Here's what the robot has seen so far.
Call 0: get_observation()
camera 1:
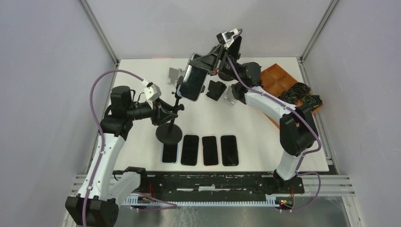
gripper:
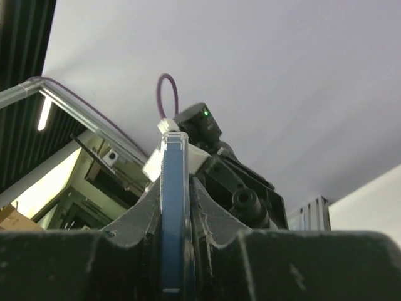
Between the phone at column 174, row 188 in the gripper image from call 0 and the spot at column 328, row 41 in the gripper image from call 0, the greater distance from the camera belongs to the spot at column 328, row 41 in the gripper image from call 0.
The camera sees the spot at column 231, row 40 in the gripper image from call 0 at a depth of 639 millimeters.
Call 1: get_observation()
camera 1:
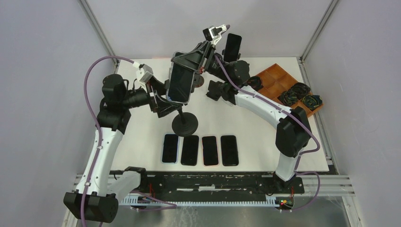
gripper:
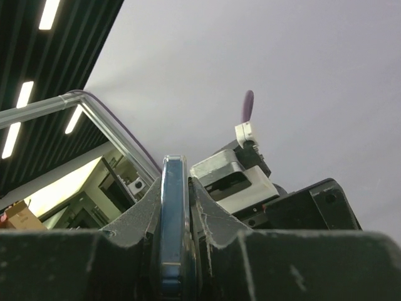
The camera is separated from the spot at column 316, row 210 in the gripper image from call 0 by 770 millimeters.
